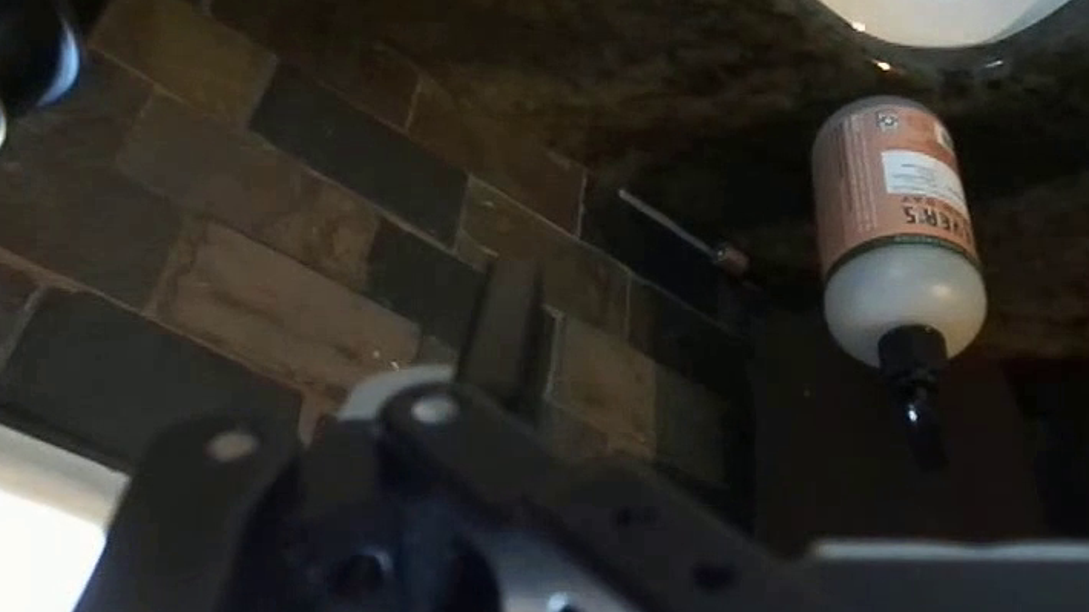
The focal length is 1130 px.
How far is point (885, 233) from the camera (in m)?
0.47
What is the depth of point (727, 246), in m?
0.61
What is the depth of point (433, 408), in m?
0.11
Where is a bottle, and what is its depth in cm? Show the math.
Pixel: (896, 233)
Endpoints: (825, 288), (981, 274)
Span in the image = √((981 - 825)² + (288 - 274)²) = 157 px
True span ≈ 6.4 cm
Distance = focal length · true span / span in the image = 1130 · 6.4 / 157 = 46.1 cm
